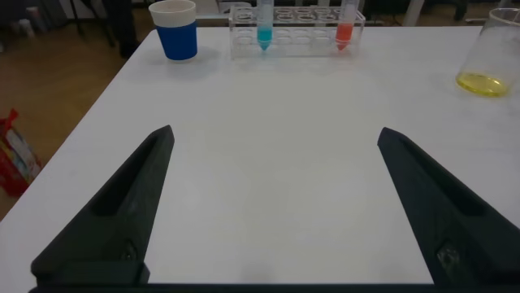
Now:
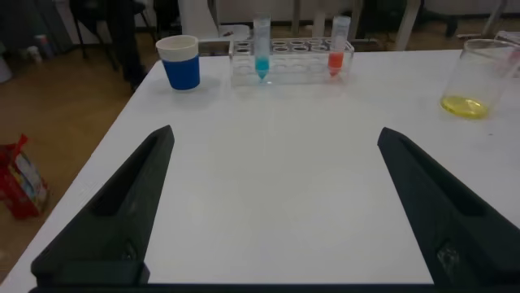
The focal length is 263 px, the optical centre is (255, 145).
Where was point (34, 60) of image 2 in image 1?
[26, 34]
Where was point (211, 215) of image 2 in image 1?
[206, 192]
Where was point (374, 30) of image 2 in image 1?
[380, 12]
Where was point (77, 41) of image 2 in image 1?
[71, 16]
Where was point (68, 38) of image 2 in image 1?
[62, 12]
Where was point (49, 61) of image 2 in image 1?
[42, 35]
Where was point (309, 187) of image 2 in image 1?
[314, 165]
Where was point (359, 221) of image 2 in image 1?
[368, 202]
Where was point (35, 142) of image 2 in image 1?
[28, 119]
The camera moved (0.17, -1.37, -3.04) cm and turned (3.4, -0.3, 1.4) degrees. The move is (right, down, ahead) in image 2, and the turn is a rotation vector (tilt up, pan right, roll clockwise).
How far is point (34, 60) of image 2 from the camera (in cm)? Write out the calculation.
Same point in image 1: (26, 34)
Lens distortion: small
With the camera's turn undone = (26, 34) rotated by (-3.4, 0.3, -1.4) degrees = (31, 58)
Shift in x = 31 - 34 = -3 px, too small to triangulate
Depth by eye ≈ 256.2 cm
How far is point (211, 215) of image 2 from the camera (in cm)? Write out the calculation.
Same point in image 1: (206, 192)
Lens distortion: small
With the camera's turn undone = (206, 192) rotated by (-3.4, 0.3, -1.4) degrees = (208, 209)
Shift in y = 209 - 215 = -6 px, too small to triangulate
Depth by eye ≈ 30.7 cm
